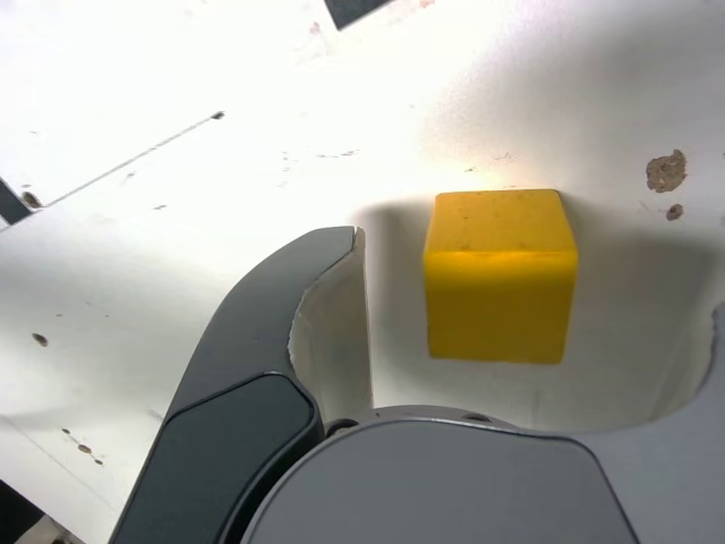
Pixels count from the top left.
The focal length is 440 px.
How far from the camera would you say the spot at pixel 663,288 is?
a. 9.8 centimeters
b. 15.4 centimeters
c. 24.1 centimeters
b
How far from the camera would you say the yellow cube located at 499,279 is?
a. 10.6 centimeters
b. 6.7 centimeters
c. 2.6 centimeters
d. 4.2 centimeters
a
How far from the camera would you say the spot at pixel 594,155 is?
a. 1.5 centimeters
b. 3.2 centimeters
c. 6.5 centimeters
d. 13.5 centimeters
d
How far from the camera would you say the pale table located at 124,305 is?
a. 12.7 centimeters
b. 71.3 centimeters
c. 40.1 centimeters
d. 22.6 centimeters
d
How far from the camera would you say the spot at pixel 256,367 is?
a. 13.3 centimeters
b. 7.6 centimeters
b
How far from the camera would you say the spot at pixel 130,197 is?
a. 10.4 centimeters
b. 18.5 centimeters
b
Looking at this photo, what's the depth of the spot at pixel 509,64?
a. 43.7 centimeters
b. 12.6 centimeters
c. 23.5 centimeters
b
quick q: the spot at pixel 517,333 farther from cam than the spot at pixel 178,380?
a. No
b. Yes
a
